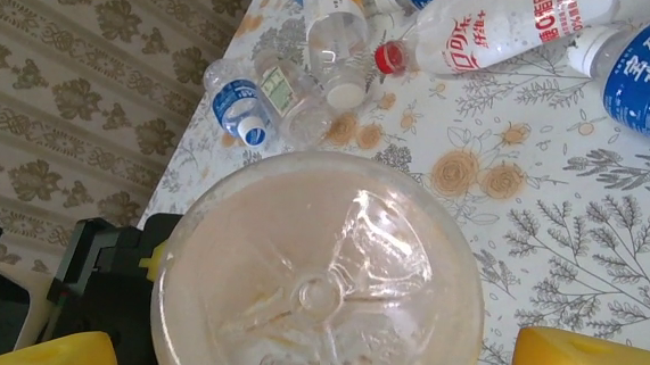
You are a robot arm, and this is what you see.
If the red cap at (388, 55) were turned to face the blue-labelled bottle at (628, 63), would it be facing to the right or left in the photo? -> Right
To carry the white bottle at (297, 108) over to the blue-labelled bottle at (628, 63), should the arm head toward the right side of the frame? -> Yes
